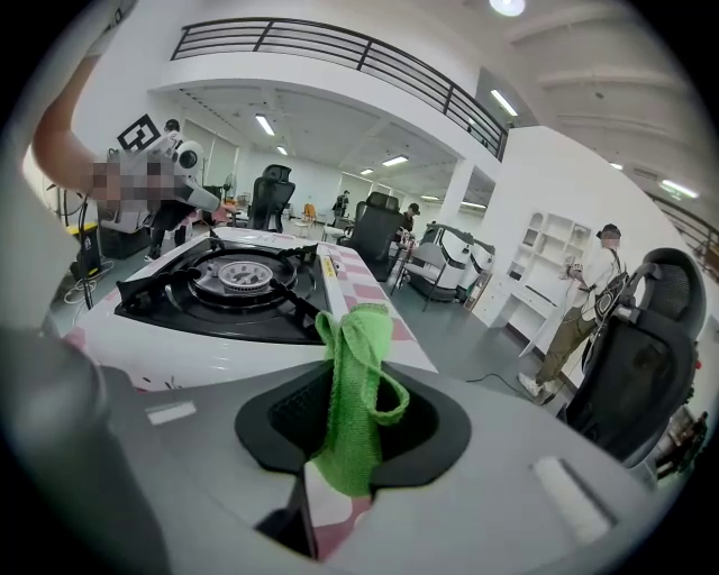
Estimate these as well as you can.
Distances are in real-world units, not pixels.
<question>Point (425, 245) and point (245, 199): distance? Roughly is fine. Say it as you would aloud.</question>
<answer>Six hundred forty-one centimetres</answer>
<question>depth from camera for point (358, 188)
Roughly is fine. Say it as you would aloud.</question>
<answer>Five hundred thirty-three centimetres</answer>
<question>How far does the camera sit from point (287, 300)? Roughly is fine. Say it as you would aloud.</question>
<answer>Eighteen centimetres</answer>
